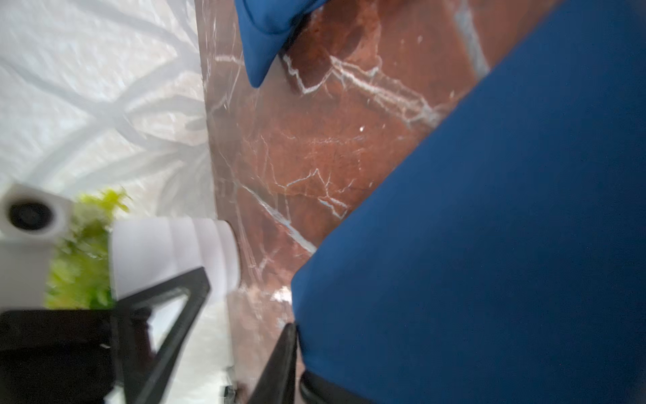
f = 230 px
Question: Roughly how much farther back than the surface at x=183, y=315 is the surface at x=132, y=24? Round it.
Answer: About 8 inches

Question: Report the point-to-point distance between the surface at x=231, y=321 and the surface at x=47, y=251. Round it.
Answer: About 10 inches

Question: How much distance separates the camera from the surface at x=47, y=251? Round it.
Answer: About 6 inches

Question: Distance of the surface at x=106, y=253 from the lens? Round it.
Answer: About 8 inches

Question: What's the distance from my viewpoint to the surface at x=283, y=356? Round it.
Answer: About 3 inches

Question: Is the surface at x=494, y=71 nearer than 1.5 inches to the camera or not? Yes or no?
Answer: No

